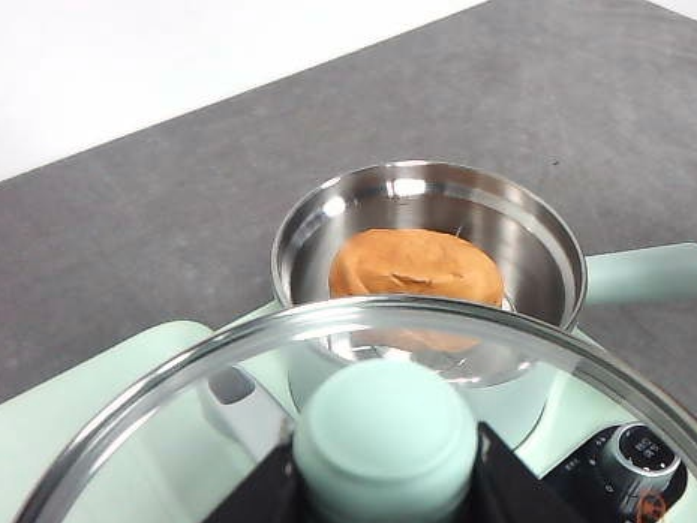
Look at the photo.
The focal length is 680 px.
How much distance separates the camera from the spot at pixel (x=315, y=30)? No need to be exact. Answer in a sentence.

The distance between the lens and the spot at pixel (x=315, y=30) is 74 centimetres.

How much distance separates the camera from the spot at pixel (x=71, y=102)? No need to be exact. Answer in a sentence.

The distance between the lens and the spot at pixel (x=71, y=102) is 63 centimetres.

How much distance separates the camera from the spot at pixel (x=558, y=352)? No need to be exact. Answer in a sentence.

The distance between the lens and the spot at pixel (x=558, y=352) is 17 centimetres.

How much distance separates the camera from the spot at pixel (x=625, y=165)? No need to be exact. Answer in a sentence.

The distance between the lens and the spot at pixel (x=625, y=165) is 63 centimetres.

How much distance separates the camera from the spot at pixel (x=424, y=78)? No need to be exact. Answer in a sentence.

The distance between the lens and the spot at pixel (x=424, y=78) is 74 centimetres.

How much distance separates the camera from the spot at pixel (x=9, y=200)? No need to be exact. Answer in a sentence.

The distance between the lens and the spot at pixel (x=9, y=200) is 61 centimetres.

